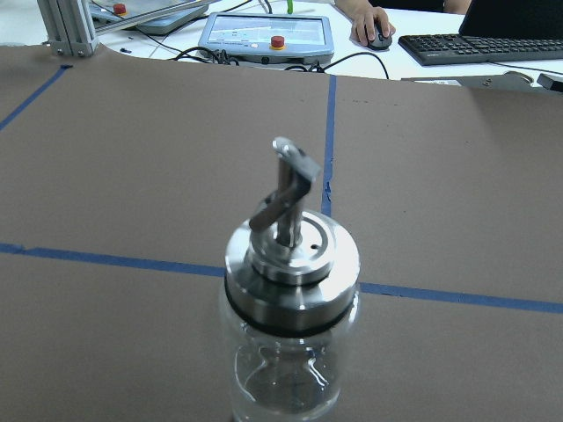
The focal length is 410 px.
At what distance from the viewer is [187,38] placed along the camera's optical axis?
96.4 centimetres

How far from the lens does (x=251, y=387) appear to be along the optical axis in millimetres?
185

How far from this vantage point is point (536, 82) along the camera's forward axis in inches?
32.23

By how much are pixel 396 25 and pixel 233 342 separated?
1130 millimetres

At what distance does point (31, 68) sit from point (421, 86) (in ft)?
1.93

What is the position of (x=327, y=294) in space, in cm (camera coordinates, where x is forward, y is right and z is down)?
(14.4, 1.6, 3.0)

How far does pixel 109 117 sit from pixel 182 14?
1.987 ft

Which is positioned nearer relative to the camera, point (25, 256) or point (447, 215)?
point (25, 256)

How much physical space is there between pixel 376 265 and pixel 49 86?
1.663 feet

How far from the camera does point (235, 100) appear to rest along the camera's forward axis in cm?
56.3

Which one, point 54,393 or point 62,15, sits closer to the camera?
point 54,393

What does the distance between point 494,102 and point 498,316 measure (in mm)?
387

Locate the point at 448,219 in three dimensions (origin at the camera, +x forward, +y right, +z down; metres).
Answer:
(0.413, 0.168, 0.010)

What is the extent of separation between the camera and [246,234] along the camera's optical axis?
6.26 inches

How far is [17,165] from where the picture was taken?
439 mm

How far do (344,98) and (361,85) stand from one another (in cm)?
5.0

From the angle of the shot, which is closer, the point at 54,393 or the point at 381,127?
the point at 54,393

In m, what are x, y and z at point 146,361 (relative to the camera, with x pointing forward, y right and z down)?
(0.289, -0.097, 0.108)

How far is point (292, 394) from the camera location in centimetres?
18.2

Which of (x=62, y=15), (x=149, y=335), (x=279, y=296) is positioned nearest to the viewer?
(x=279, y=296)

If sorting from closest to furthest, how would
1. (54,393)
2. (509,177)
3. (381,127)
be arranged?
(54,393) → (509,177) → (381,127)

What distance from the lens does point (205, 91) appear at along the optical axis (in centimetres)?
57.7

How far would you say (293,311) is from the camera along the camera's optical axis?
14.2 centimetres
